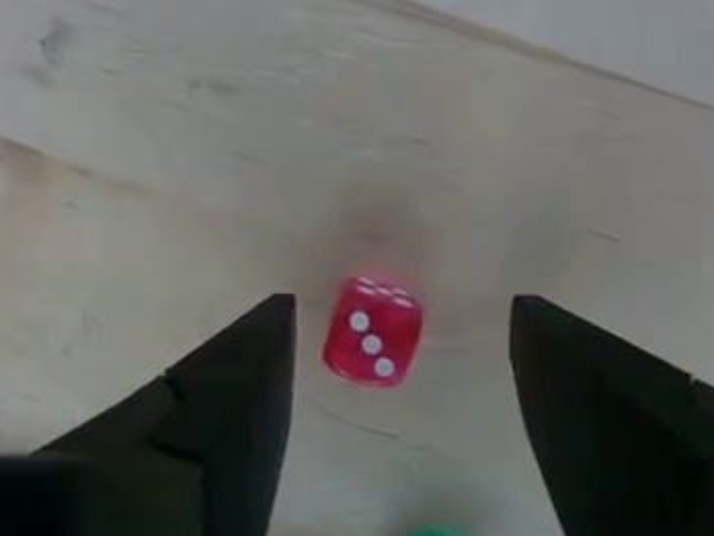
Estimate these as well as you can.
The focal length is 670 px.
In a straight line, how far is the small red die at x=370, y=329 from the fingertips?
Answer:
0.009 metres.
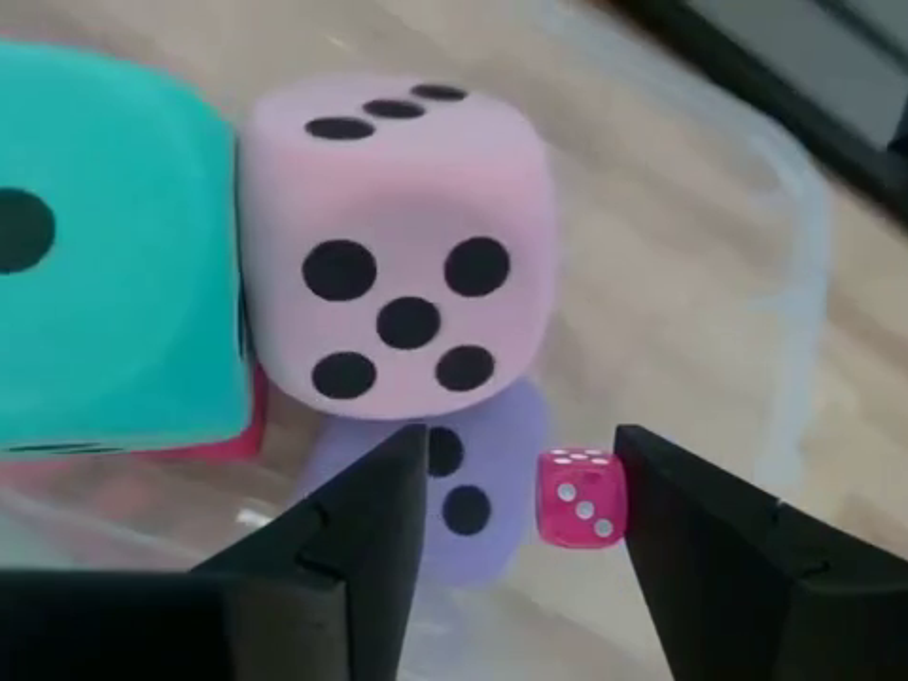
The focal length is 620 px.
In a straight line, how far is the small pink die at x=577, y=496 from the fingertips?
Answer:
0.015 metres.
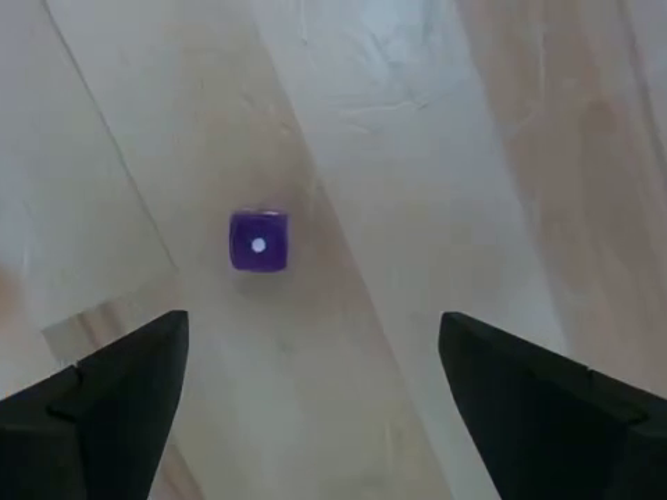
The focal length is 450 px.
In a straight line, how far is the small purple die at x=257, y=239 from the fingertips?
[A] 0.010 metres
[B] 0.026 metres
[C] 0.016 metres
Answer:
[B] 0.026 metres
